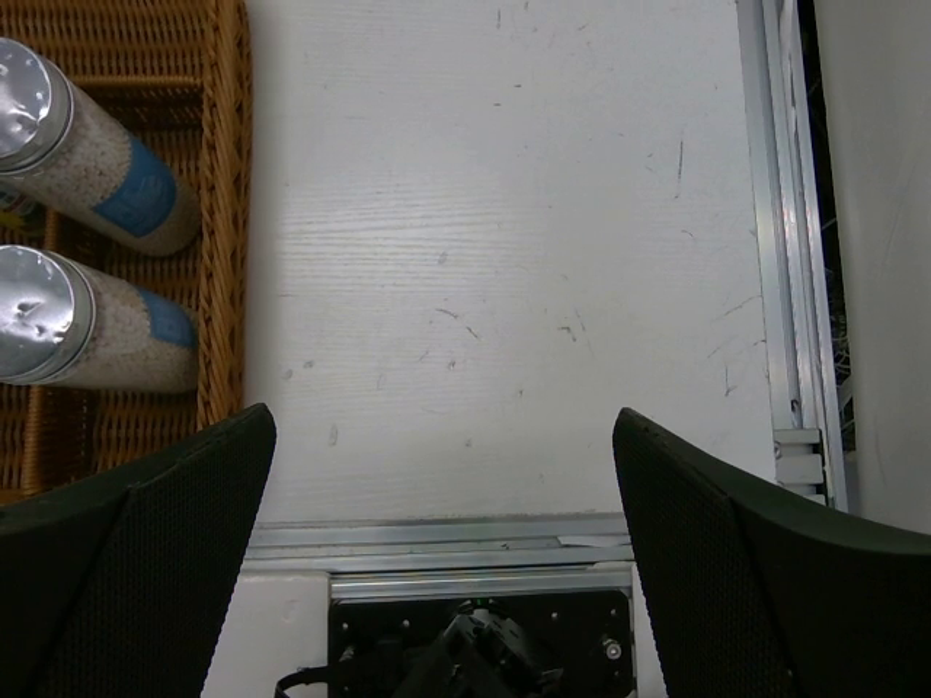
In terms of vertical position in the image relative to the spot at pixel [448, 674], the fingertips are further up.
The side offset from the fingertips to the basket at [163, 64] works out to 21.2 centimetres left.
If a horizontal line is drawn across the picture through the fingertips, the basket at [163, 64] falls above it.
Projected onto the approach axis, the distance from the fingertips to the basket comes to 33.4 centimetres.
